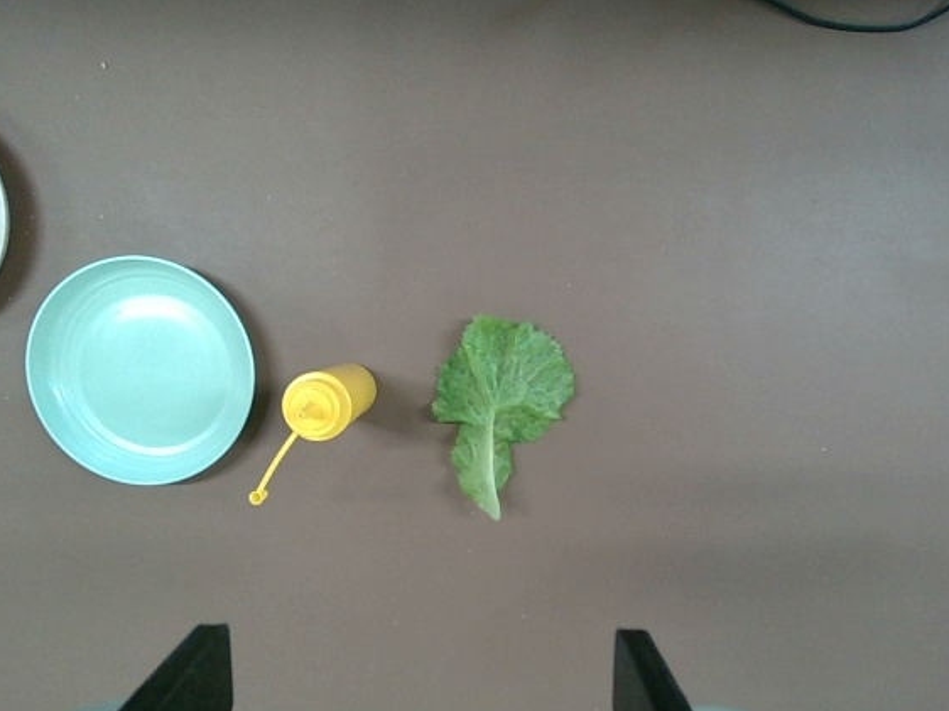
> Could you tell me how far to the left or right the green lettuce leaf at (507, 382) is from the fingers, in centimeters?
It's 4.5 cm right.
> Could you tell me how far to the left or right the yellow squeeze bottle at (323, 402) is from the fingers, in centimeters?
It's 8.6 cm left.
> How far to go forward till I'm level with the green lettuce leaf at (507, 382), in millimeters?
About 410 mm along the axis.
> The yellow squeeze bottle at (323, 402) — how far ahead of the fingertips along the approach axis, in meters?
0.279 m or so.
